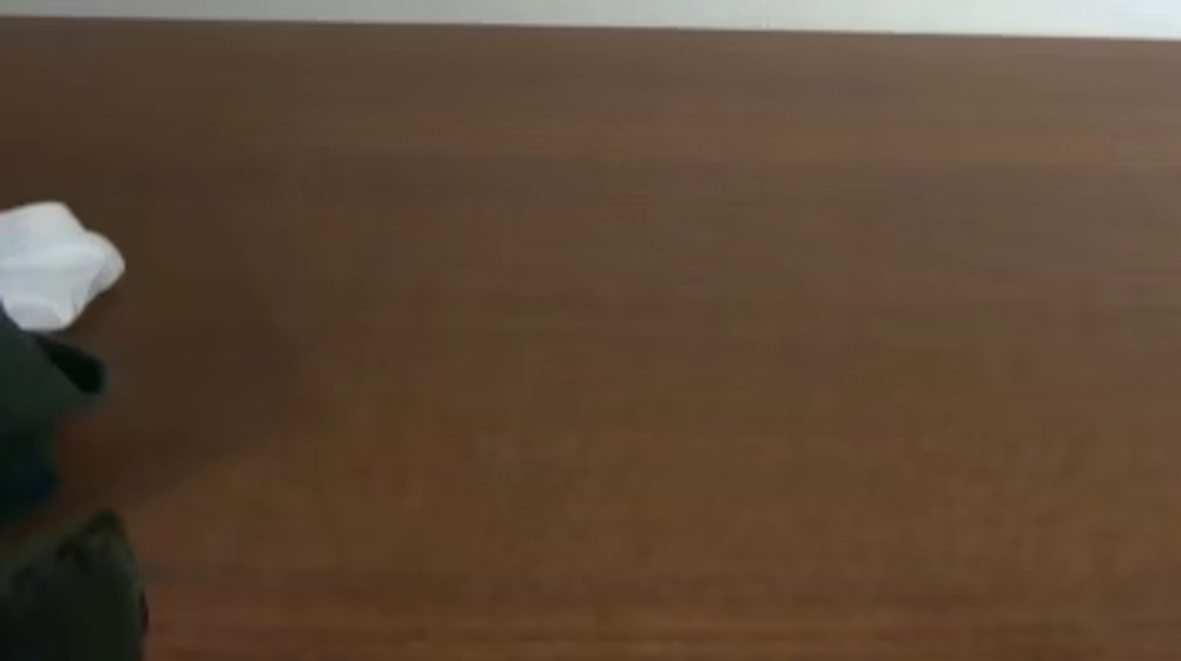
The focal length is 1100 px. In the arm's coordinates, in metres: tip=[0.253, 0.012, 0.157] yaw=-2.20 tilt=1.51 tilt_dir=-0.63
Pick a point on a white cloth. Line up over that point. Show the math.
White cloth: pixel (52, 257)
Where the gripper would land: below the picture
Gap right in the picture ≈ -0.216 m
Gap up in the picture ≈ 0.245 m
Picture right, in the arm's axes = (cos(yaw), sin(yaw)) = (cos(-2.20), sin(-2.20)) = (-0.589, -0.808)
Picture up, in the arm's axes = (-sin(yaw), cos(yaw)) = (0.808, -0.589)
Move = gap right × picture right + gap up × picture up = -0.216 × (-0.589, -0.808) + 0.245 × (0.808, -0.589) = (0.325, 0.030) m
Target = tip + move = (0.253, 0.012) + (0.325, 0.030) = (0.578, 0.042) m
Distance to move = √(0.325² + 0.030²) = 0.326 m
Lined up before moving (within 0.02 m)? 0.326 ≥ 0.02, so no
